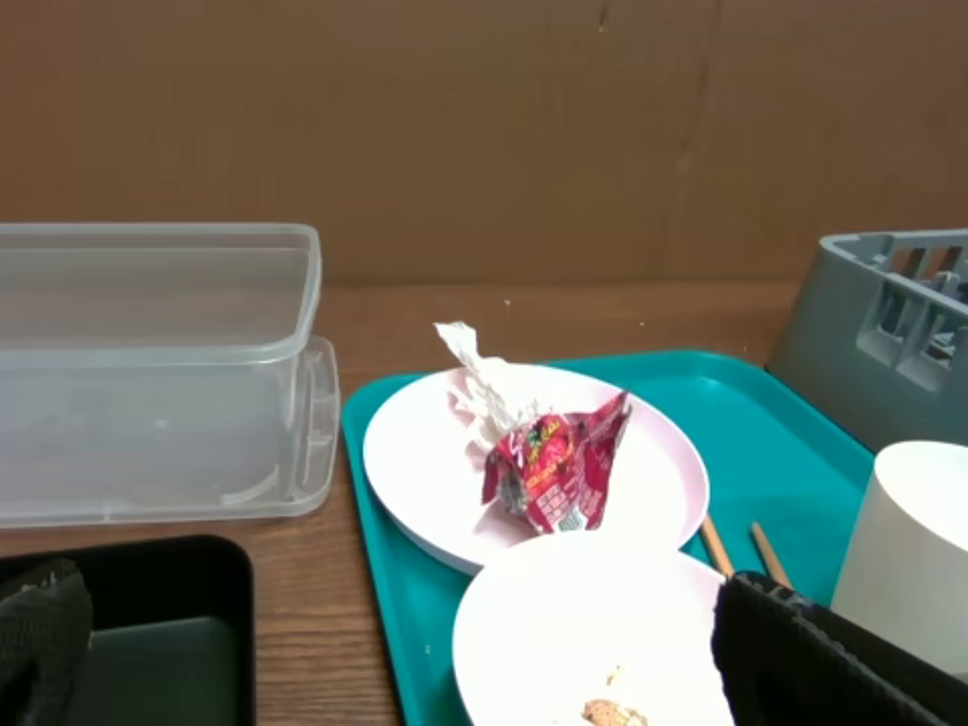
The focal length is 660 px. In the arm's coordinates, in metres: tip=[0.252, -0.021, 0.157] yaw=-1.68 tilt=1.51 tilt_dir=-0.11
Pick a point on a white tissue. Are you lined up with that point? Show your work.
White tissue: at (495, 402)
Going straight down, the gripper lands: below the picture
Offset right in the picture ≈ 0.060 m
Offset up in the picture ≈ 0.273 m
Picture right, in the arm's axes = (cos(yaw), sin(yaw)) = (cos(-1.68), sin(-1.68)) = (-0.109, -0.994)
Picture up, in the arm's axes = (-sin(yaw), cos(yaw)) = (0.994, -0.109)
Move = offset right * picture right + offset up * picture up = 0.060 * (-0.109, -0.994) + 0.273 * (0.994, -0.109) = (0.265, -0.089) m
Target = tip + move = (0.252, -0.021) + (0.265, -0.089) = (0.517, -0.110) m
Length of the move = sqrt(0.265^2 + (-0.089)^2) = 0.280 m
Lined up (within 0.02 m)? 0.280 >= 0.02, so no
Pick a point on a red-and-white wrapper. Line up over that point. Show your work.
Red-and-white wrapper: at (549, 464)
Going straight down, the gripper lands: below the picture
Offset right in the picture ≈ 0.076 m
Offset up in the picture ≈ 0.195 m
Picture right, in the arm's axes = (cos(yaw), sin(yaw)) = (cos(-1.68), sin(-1.68)) = (-0.109, -0.994)
Picture up, in the arm's axes = (-sin(yaw), cos(yaw)) = (0.994, -0.109)
Move = offset right * picture right + offset up * picture up = 0.076 * (-0.109, -0.994) + 0.195 * (0.994, -0.109) = (0.186, -0.097) m
Target = tip + move = (0.252, -0.021) + (0.186, -0.097) = (0.438, -0.118) m
Length of the move = sqrt(0.186^2 + (-0.097)^2) = 0.210 m
Already lined up (within 0.02 m)? 0.210 >= 0.02, so no
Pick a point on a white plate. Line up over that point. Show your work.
White plate: at (424, 466)
Going straight down, the gripper lands: below the picture
Offset right in the picture ≈ 0.017 m
Offset up in the picture ≈ 0.231 m
Picture right, in the arm's axes = (cos(yaw), sin(yaw)) = (cos(-1.68), sin(-1.68)) = (-0.109, -0.994)
Picture up, in the arm's axes = (-sin(yaw), cos(yaw)) = (0.994, -0.109)
Move = offset right * picture right + offset up * picture up = 0.017 * (-0.109, -0.994) + 0.231 * (0.994, -0.109) = (0.228, -0.042) m
Target = tip + move = (0.252, -0.021) + (0.228, -0.042) = (0.480, -0.063) m
Length of the move = sqrt(0.228^2 + (-0.042)^2) = 0.232 m
Already lined up (within 0.02 m)? 0.232 >= 0.02, so no
